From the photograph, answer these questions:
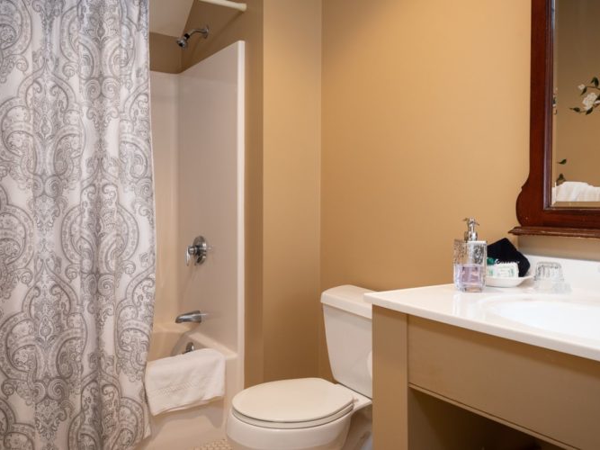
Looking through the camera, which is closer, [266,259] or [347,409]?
[347,409]

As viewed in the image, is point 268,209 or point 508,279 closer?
point 508,279

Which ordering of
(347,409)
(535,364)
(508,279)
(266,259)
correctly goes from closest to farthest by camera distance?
(535,364)
(508,279)
(347,409)
(266,259)

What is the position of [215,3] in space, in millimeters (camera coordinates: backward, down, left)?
(-2235, -981, 374)

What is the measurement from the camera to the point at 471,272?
142 cm

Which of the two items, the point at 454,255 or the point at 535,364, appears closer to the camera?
the point at 535,364

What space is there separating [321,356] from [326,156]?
0.96 metres

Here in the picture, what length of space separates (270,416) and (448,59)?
1.35m

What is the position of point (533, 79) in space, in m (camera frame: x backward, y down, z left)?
(-1.48, -0.43, -0.69)

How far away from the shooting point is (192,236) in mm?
2864

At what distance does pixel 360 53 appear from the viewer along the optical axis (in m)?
2.16

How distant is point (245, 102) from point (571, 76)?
54.4 inches

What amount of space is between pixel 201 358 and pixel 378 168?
1.11m

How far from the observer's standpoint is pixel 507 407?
1005 millimetres

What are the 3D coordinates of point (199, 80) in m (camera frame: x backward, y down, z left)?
(-2.73, -0.78, 0.54)

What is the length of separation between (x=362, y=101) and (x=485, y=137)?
0.66 meters

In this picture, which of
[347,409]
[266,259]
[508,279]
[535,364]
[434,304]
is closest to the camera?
[535,364]

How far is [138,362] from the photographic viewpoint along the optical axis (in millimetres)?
1992

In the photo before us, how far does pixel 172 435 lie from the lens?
2.15 metres

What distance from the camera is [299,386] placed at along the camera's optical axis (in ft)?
6.19

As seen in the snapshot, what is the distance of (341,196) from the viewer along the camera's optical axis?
2.29m

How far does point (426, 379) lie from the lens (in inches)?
46.6

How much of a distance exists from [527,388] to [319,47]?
1873 mm
